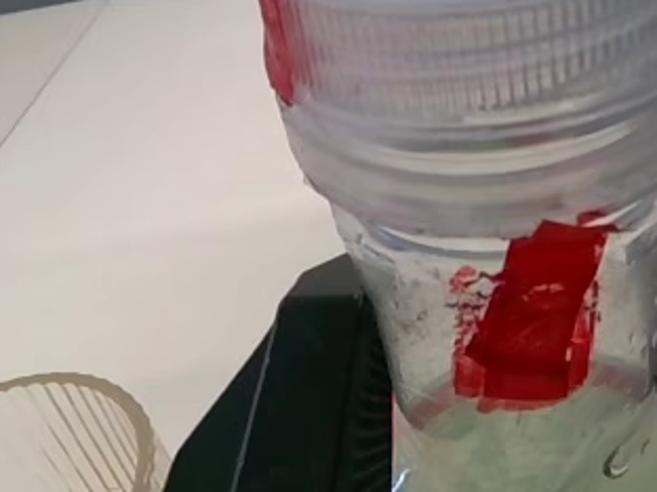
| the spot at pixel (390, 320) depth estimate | 7.5 centimeters |
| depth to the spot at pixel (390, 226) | 6.5 centimeters |
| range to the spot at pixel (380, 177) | 6.2 centimeters |
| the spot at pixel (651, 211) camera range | 6.4 centimeters |
